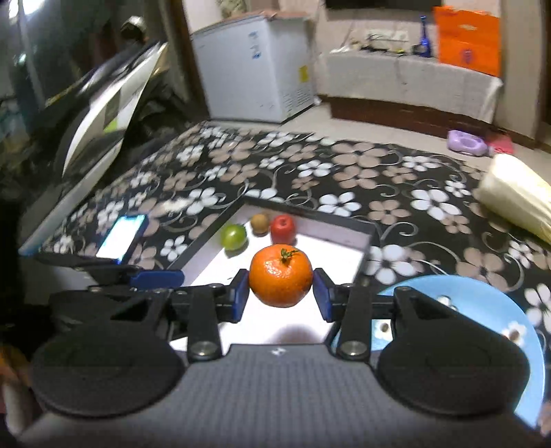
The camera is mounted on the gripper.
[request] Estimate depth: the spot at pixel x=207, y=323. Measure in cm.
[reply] 6.8
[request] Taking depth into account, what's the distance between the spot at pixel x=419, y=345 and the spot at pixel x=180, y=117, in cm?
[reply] 154.4
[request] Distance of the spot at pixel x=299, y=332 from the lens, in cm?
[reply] 21.8
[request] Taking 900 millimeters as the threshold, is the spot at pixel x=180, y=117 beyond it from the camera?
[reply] yes
